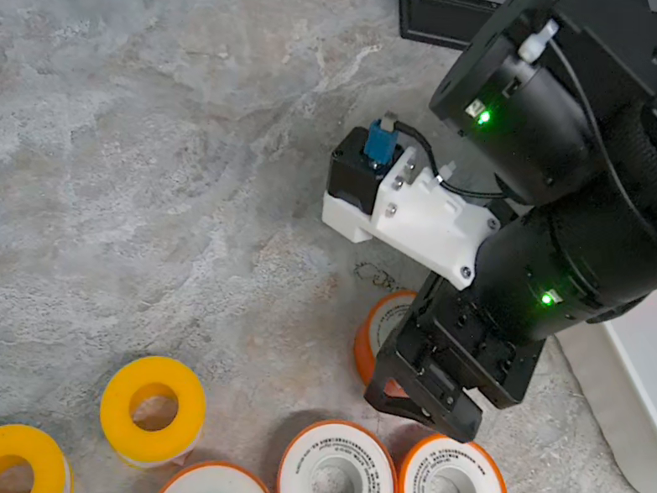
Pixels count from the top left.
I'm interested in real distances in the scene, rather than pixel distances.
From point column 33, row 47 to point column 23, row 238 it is 17 centimeters.
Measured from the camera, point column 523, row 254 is 26 centimeters away.
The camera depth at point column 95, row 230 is 40 centimeters.
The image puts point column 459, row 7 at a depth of 55 centimeters.
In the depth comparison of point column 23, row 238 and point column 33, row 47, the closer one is point column 23, row 238.
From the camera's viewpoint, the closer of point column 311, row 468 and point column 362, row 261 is point column 311, row 468.
